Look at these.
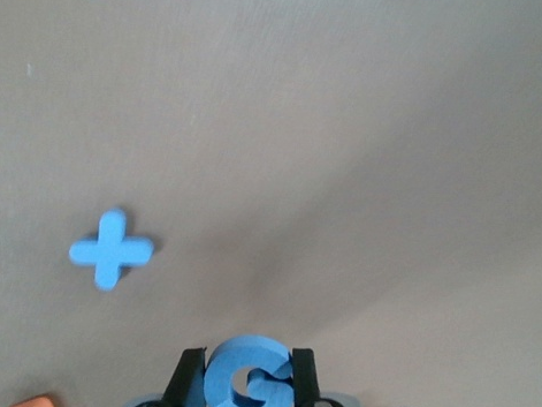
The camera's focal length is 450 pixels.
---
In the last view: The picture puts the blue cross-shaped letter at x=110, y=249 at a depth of 17.1 cm.
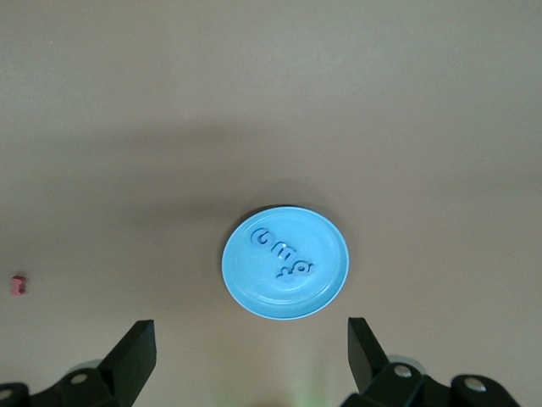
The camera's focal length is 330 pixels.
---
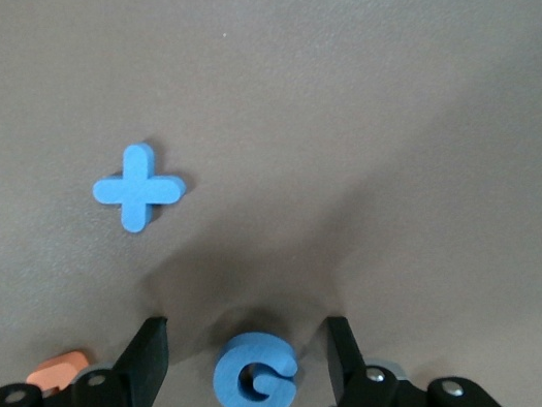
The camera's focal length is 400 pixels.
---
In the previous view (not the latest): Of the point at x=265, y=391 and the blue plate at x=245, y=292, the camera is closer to the blue plate at x=245, y=292.
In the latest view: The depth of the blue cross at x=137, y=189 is 13.6 cm.
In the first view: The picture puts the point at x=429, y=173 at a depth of 19.0 cm.
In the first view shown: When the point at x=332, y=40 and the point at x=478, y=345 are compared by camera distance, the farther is the point at x=478, y=345.
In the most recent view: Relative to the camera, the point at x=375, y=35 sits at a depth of 13.2 cm.
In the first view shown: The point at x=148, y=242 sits 17.4 cm from the camera.
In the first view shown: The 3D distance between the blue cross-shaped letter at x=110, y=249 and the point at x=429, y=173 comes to 13.4 cm.
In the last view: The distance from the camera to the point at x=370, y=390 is 10.6 cm.
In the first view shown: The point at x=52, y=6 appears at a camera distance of 16.1 cm.
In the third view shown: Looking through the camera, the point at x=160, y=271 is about 14.9 cm away.
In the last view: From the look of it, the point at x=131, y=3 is 13.1 cm from the camera.
